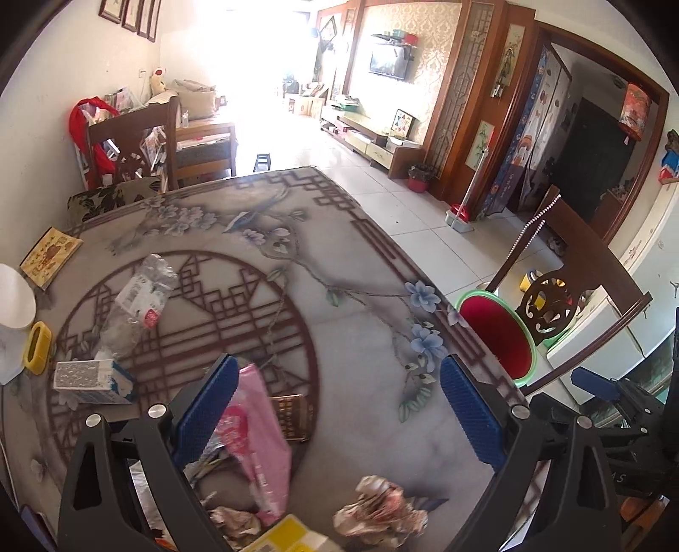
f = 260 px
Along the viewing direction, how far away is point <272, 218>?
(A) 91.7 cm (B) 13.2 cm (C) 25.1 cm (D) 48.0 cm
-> D
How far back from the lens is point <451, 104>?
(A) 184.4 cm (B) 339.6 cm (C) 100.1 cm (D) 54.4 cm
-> A
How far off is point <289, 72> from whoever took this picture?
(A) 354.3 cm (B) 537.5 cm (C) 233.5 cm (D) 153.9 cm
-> A
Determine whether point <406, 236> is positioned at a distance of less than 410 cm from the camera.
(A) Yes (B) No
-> A
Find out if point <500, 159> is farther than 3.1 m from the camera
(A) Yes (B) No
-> B
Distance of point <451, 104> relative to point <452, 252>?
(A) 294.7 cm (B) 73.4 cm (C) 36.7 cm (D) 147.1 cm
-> D
